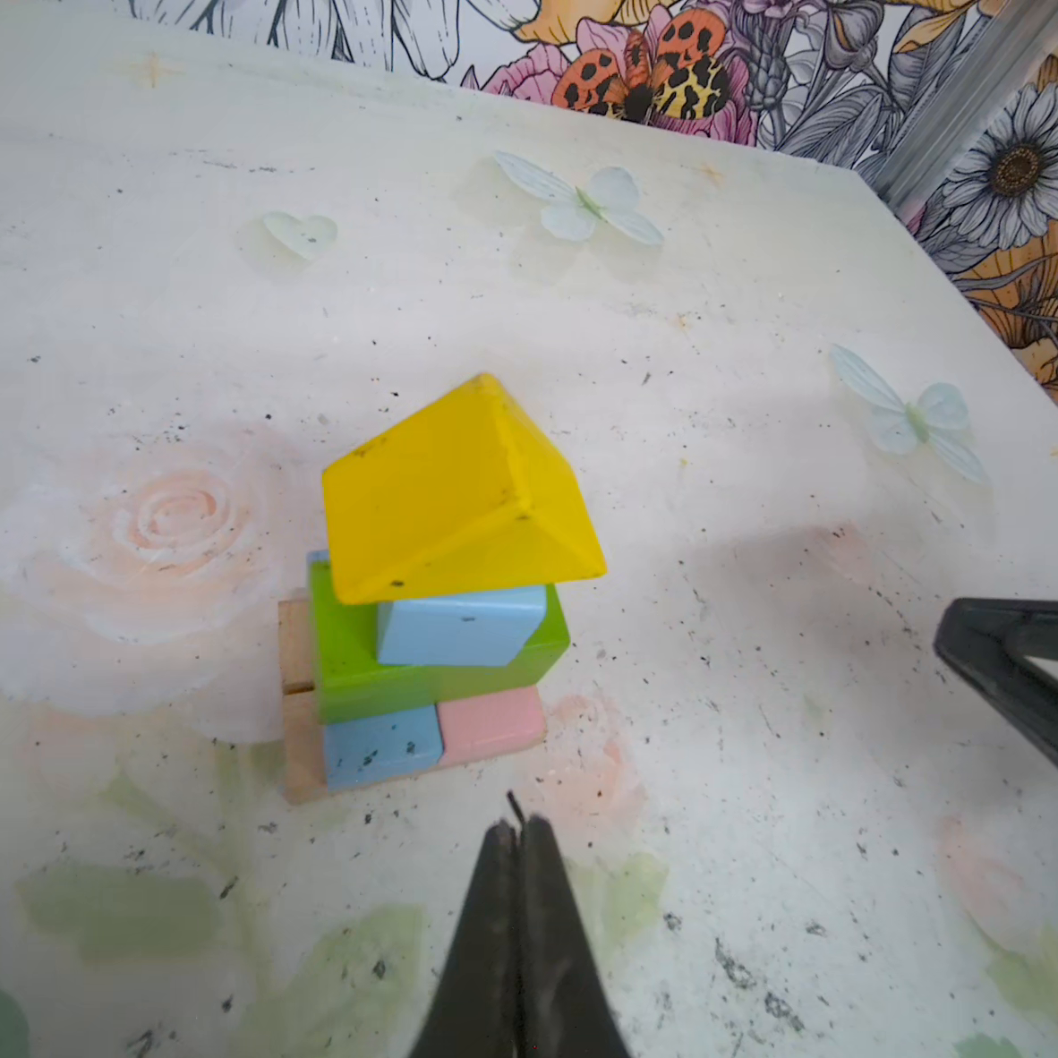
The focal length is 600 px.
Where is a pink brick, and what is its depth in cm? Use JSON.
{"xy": [491, 725], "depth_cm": 16.4}
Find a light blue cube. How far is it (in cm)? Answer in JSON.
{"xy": [473, 628], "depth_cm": 12.2}
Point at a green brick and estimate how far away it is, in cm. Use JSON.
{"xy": [360, 687], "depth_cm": 13.4}
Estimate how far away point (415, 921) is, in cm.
16.2
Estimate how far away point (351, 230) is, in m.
0.304
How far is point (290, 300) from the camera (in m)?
0.265
